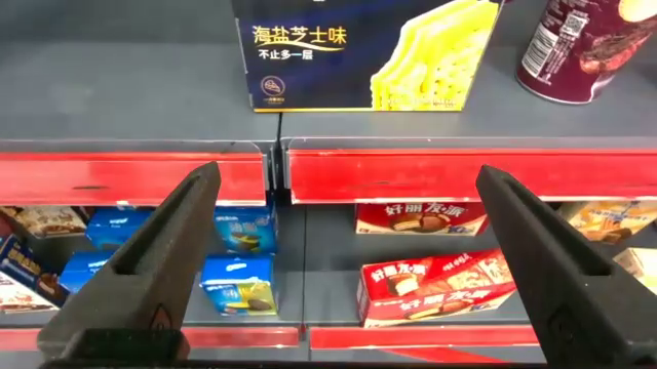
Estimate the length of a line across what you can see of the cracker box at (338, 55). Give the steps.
True size ≈ 15.8 cm
Edge pixels: (243, 55), (481, 55)
Size in pixels = 481 - 243 = 238 px
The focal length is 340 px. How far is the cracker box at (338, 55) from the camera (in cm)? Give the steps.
Depth = focal length * true size / size in pixels = 340 * 15.8 / 238 = 22.6 cm
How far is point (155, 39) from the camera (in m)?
0.321
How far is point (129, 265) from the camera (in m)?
0.080
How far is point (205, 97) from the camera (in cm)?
26.7
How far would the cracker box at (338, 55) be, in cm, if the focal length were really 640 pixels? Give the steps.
Depth = focal length * true size / size in pixels = 640 * 15.8 / 238 = 42.5 cm
